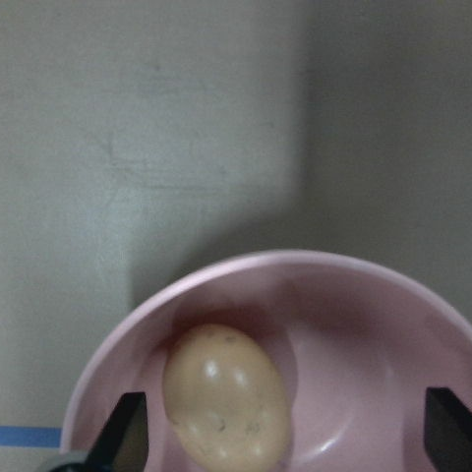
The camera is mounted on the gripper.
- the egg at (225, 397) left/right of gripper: left
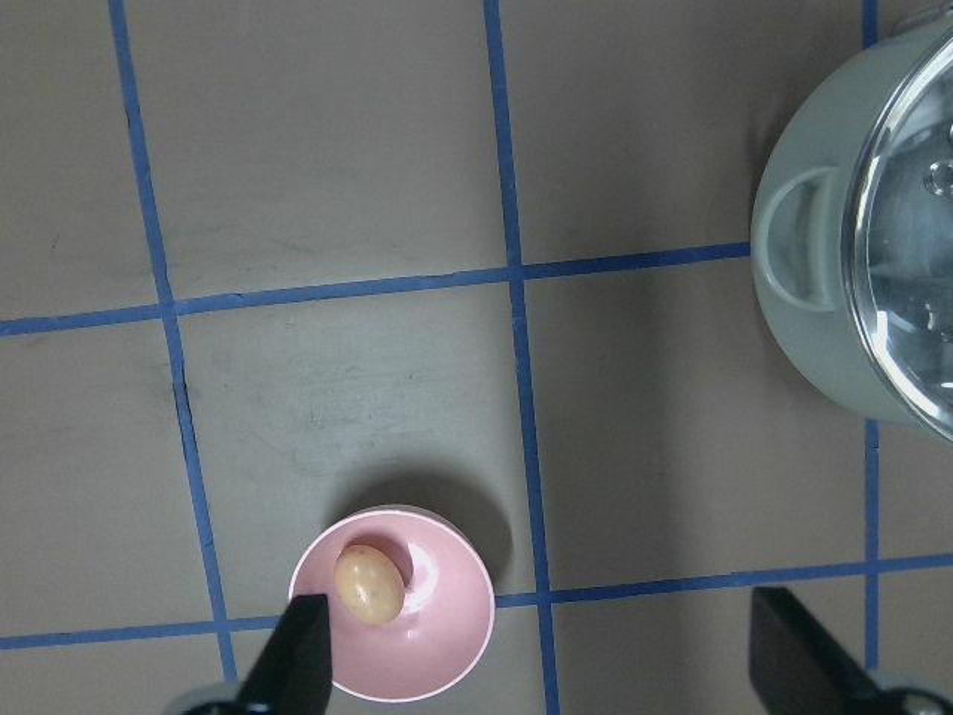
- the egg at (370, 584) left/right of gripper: left
